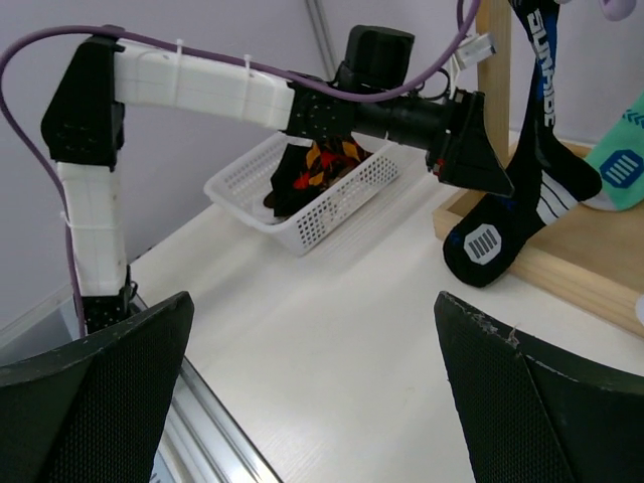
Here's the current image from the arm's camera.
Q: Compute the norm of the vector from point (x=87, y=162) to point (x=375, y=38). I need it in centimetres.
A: roughly 33.5 cm
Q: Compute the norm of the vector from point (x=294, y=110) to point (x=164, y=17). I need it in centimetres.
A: roughly 52.6 cm
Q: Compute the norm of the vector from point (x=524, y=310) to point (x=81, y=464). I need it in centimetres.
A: roughly 50.3 cm
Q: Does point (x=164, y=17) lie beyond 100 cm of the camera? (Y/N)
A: N
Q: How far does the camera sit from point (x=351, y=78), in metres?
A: roughly 0.443 m
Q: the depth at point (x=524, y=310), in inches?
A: roughly 19.0 in
